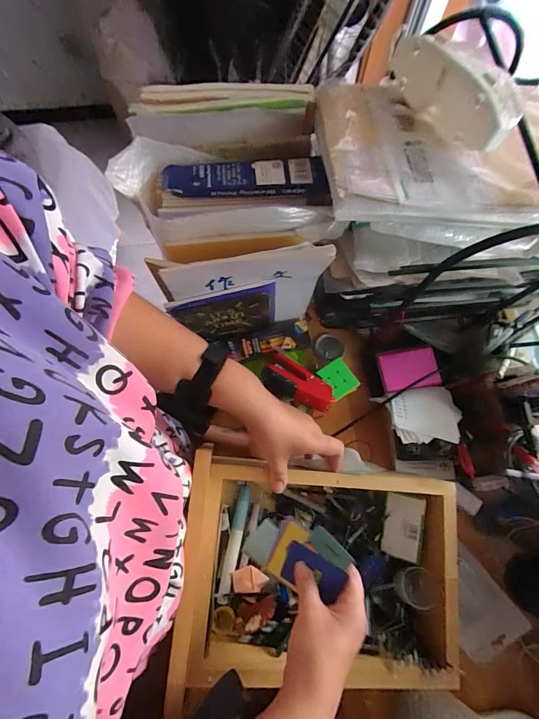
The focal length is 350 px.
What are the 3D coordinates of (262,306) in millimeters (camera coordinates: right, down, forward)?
(-10, -78, 518)

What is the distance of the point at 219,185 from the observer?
0.419 meters

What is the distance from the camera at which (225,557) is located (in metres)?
0.479

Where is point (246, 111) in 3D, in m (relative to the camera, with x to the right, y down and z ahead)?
(-0.028, -0.299, 0.424)

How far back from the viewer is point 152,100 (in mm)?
429

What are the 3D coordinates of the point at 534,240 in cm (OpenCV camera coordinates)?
(29.1, -13.1, 38.6)

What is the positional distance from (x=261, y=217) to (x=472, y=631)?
24.66 inches

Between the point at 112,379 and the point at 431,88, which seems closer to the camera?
the point at 112,379

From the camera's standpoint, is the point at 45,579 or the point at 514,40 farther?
the point at 514,40

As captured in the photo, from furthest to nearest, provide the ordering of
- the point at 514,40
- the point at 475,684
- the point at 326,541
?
the point at 475,684 → the point at 514,40 → the point at 326,541

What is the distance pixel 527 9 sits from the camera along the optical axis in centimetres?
112.0

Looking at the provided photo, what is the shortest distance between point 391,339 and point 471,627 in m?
0.438

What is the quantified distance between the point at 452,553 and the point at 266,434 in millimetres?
292

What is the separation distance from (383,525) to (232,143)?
0.541 m

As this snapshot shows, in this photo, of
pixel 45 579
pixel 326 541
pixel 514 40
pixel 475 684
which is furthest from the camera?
pixel 475 684

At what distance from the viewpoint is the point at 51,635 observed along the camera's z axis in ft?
0.475

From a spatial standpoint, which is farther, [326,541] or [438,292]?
[438,292]

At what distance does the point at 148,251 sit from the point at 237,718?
5.744 feet

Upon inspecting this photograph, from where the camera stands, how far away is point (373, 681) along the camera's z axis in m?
0.407

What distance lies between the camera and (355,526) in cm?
49.5

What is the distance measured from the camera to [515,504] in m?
0.536

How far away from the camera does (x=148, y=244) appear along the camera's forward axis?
1719 mm
